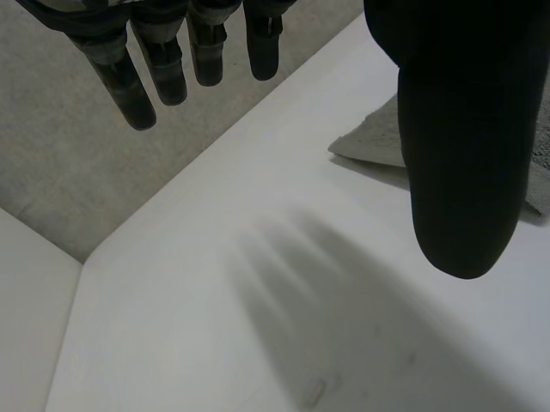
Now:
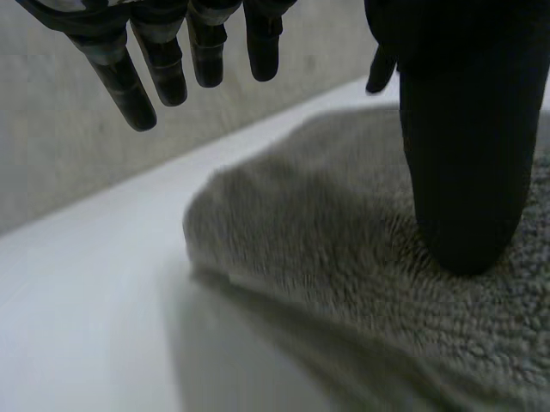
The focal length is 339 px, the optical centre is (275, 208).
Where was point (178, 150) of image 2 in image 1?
[247, 104]
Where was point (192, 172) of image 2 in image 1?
[272, 117]
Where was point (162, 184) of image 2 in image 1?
[250, 135]
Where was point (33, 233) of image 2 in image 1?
[159, 205]
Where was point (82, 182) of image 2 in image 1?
[177, 155]
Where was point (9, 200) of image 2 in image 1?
[127, 185]
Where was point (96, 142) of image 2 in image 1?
[180, 116]
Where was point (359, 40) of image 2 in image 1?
out of view
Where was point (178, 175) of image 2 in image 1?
[260, 124]
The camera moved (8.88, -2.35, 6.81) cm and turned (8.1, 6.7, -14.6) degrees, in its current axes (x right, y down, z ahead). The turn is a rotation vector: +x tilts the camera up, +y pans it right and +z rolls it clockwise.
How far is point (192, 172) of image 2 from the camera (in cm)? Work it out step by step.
Same point in image 1: (272, 117)
Lens distortion: small
Corrected for the turn = (272, 117) rotated by (-8.1, -6.7, 14.6) degrees = (250, 163)
Disparity in x = 250 - 192 = 58 px
Pixels from centre = 250 - 275 = -25 px
Depth = (focal length × move right - pixels from centre × move ahead) / disparity = (339 × 8.88 - (-25) × 6.81) / 58 = (3010.32 - (-170.25)) / 58 = 3180.57 / 58 = 54.8 cm
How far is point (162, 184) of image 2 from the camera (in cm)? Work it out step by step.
Same point in image 1: (250, 135)
Lens distortion: small
Corrected for the turn = (250, 135) rotated by (-8.1, -6.7, 14.6) degrees = (224, 174)
Disparity in x = 224 - 162 = 62 px
Pixels from centre = 224 - 275 = -51 px
Depth = (focal length × move right - pixels from centre × move ahead) / disparity = (339 × 8.88 - (-51) × 6.81) / 62 = (3010.32 - (-347.31)) / 62 = 3357.63 / 62 = 54.2 cm
